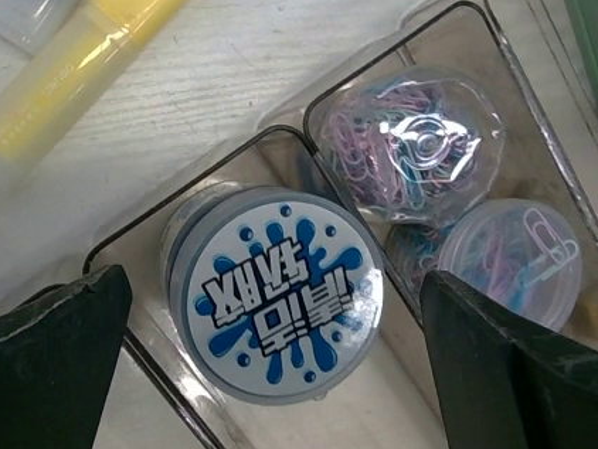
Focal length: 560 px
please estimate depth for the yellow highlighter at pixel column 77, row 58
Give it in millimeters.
~190 millimetres
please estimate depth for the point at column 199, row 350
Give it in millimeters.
~156 millimetres
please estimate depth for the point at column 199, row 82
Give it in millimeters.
~219 millimetres
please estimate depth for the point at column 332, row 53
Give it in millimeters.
~235 millimetres
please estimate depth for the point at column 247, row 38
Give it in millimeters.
~223 millimetres
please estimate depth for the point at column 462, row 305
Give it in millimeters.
~116 millimetres
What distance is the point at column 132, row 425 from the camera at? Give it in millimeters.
~224 millimetres
